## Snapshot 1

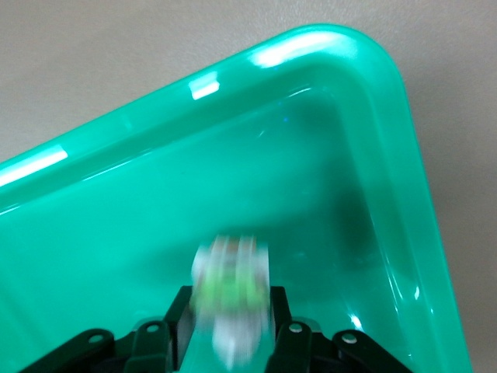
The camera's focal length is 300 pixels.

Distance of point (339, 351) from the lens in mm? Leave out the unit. 104
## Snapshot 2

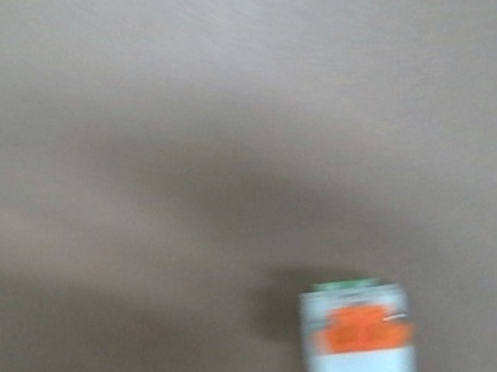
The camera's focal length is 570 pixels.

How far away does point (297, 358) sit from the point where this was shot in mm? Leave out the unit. 281
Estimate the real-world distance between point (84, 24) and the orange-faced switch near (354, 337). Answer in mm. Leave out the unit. 182
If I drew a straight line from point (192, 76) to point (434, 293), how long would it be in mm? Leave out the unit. 150
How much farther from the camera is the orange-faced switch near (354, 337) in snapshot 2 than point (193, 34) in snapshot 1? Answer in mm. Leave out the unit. 109
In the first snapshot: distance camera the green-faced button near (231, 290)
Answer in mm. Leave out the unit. 139
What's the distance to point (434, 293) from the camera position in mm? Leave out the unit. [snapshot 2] 276
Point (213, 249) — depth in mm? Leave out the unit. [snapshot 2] 265
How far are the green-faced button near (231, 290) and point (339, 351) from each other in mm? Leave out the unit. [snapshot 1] 54
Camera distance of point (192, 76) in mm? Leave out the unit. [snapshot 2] 246
